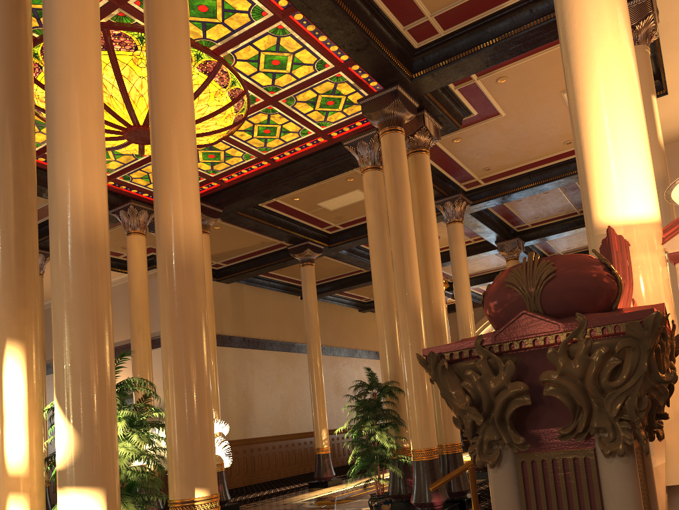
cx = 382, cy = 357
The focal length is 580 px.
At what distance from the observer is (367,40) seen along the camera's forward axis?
6.95 m

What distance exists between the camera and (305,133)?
9.50m

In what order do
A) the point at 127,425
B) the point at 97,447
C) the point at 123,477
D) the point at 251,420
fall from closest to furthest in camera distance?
the point at 97,447, the point at 123,477, the point at 127,425, the point at 251,420

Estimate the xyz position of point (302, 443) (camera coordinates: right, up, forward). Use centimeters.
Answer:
(-268, -280, 1893)

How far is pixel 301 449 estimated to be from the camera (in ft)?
61.9

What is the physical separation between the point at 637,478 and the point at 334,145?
979 cm

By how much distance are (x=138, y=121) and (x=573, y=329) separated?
321 inches

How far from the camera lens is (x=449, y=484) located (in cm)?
819

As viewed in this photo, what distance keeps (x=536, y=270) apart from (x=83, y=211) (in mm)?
3448

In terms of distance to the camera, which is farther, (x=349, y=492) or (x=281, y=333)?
(x=281, y=333)

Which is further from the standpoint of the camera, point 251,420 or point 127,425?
point 251,420

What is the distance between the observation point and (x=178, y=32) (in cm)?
462

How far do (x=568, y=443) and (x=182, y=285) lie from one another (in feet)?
12.4

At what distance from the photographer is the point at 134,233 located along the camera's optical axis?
10810 millimetres

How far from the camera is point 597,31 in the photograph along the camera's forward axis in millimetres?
2859

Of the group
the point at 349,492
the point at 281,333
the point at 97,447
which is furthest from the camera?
the point at 281,333

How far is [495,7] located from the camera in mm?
7067

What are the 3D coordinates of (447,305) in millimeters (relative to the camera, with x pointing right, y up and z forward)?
(2731, 2309, 25279)

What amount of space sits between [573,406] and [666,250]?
6.85ft

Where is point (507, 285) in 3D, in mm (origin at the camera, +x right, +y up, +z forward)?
(253, 151, 1196)

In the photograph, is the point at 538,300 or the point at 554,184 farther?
the point at 554,184

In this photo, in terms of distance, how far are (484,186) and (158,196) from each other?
30.6 ft

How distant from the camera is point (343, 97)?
859cm
